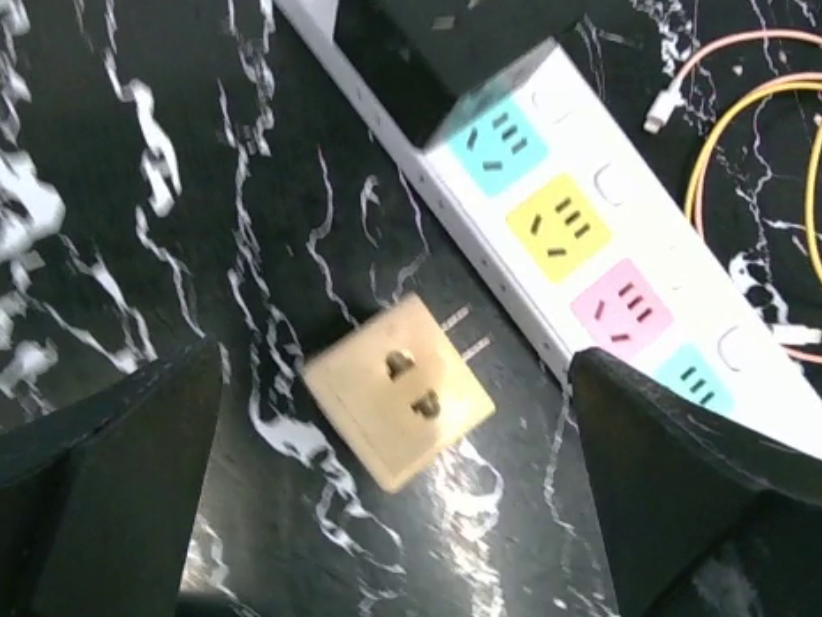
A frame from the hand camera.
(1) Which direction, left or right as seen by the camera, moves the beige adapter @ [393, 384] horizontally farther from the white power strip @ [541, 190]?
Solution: left
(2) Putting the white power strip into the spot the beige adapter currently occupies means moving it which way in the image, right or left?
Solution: left
